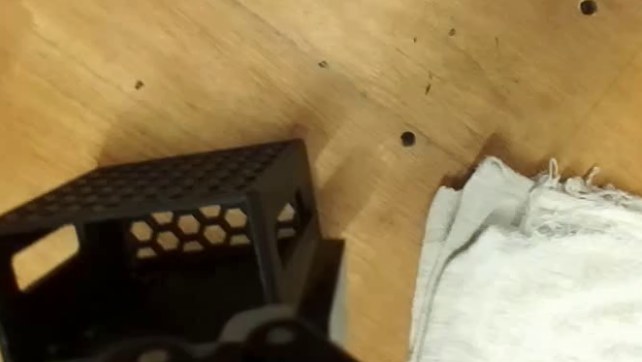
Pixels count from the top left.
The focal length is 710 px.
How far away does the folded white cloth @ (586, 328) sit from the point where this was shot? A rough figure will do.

44 cm

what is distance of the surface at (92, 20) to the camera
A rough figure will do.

45 cm

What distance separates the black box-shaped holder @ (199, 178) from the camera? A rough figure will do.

38 cm

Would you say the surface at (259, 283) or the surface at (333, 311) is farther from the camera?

the surface at (259, 283)

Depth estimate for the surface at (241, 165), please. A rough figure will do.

39 cm

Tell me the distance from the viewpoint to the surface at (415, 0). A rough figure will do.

42 cm

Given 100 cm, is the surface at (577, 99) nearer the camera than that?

yes

